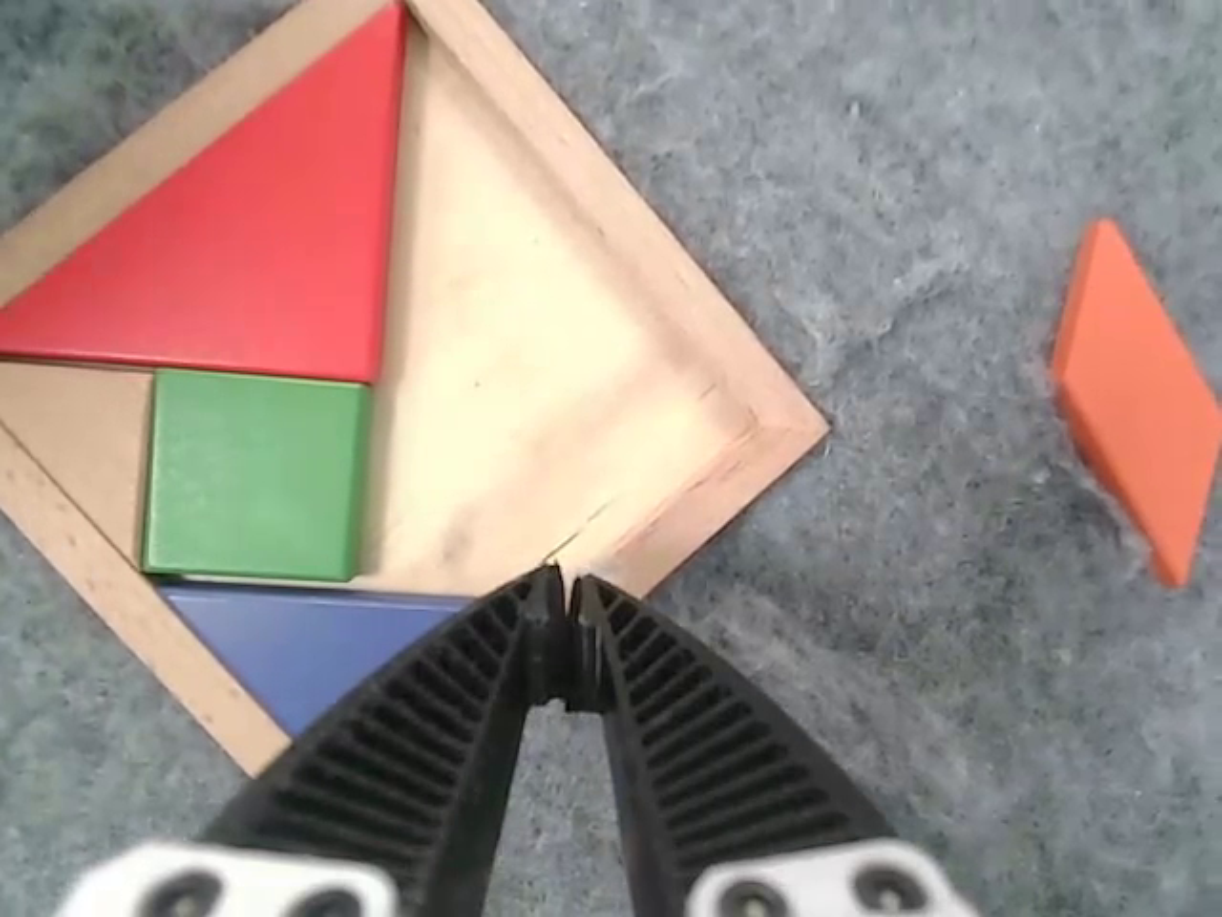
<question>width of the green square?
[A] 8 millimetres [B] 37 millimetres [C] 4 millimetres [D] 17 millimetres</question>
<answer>[B]</answer>
